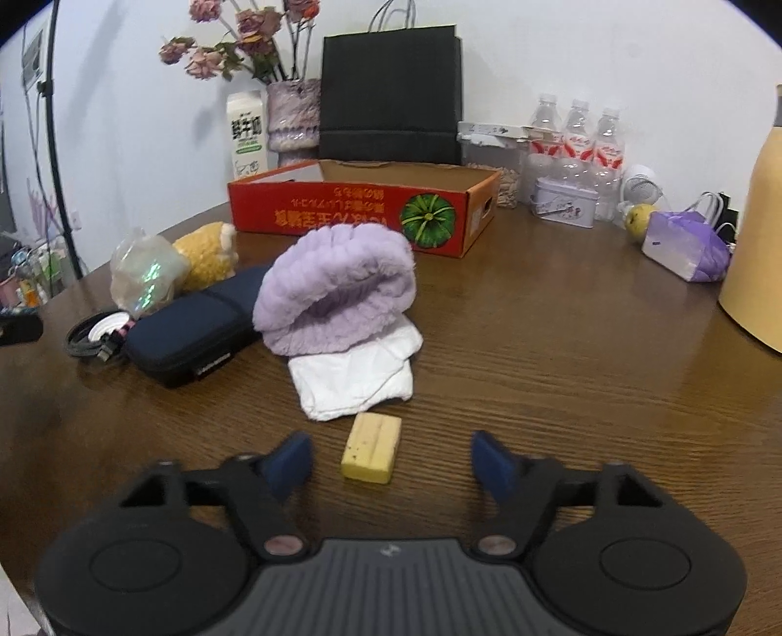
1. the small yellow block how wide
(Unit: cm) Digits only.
2.2
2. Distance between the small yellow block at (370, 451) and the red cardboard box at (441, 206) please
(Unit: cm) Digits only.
26.4
